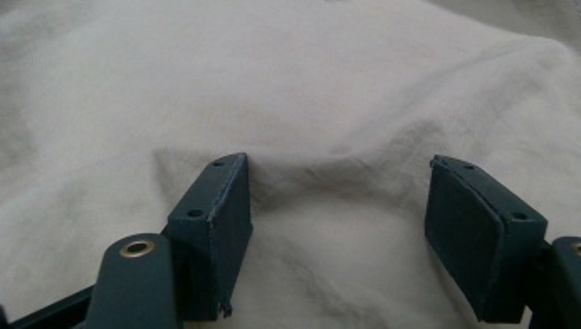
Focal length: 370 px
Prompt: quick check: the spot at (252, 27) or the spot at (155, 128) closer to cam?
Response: The spot at (155, 128)

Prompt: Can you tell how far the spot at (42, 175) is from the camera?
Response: 13.1 centimetres

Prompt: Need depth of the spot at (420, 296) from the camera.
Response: 10.3 centimetres

